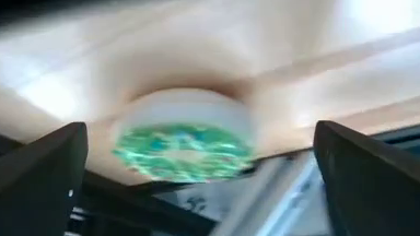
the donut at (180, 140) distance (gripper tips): 1.6 centimetres.
